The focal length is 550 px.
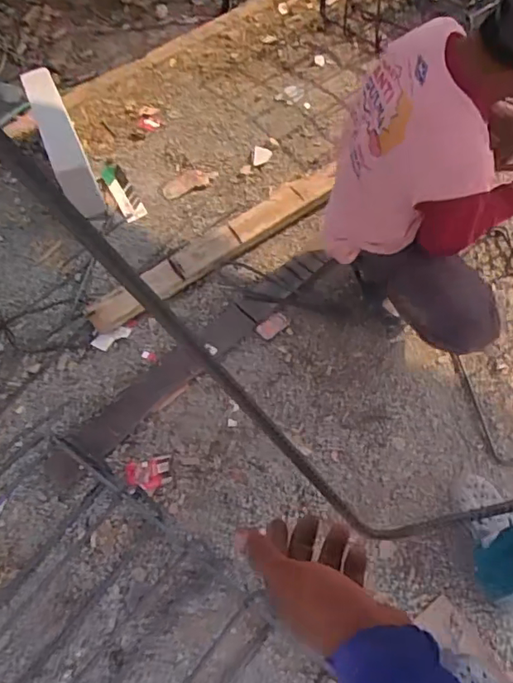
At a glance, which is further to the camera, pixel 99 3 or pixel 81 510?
pixel 99 3

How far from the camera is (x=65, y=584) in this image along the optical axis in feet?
4.053

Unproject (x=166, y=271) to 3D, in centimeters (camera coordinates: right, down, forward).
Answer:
(-26.2, -20.4, 160.2)

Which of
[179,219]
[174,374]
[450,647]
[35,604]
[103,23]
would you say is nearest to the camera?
[450,647]

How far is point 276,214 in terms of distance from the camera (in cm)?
167.4

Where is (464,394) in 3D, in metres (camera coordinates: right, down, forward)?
(0.529, 0.134, 1.395)

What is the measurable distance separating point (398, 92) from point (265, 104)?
1.114 metres

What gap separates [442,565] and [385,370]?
0.499 metres

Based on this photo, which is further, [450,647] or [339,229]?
[339,229]

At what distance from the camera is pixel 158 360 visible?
1.518m

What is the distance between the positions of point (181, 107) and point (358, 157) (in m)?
1.158

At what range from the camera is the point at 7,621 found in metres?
1.209

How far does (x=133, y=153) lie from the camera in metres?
1.914

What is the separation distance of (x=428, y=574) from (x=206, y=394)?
0.674m

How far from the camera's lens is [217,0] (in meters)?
2.414

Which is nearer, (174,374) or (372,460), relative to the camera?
(372,460)

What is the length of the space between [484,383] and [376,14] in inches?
67.24

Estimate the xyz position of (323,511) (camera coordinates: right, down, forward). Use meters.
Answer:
(0.156, 0.392, 1.265)

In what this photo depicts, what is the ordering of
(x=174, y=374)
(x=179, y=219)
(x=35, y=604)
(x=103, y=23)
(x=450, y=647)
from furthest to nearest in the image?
(x=103, y=23)
(x=179, y=219)
(x=174, y=374)
(x=35, y=604)
(x=450, y=647)

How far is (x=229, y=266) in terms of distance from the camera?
163.7cm

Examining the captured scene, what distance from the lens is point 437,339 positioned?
49.45 inches

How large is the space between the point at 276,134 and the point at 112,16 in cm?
111.3

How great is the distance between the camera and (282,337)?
1.522 meters
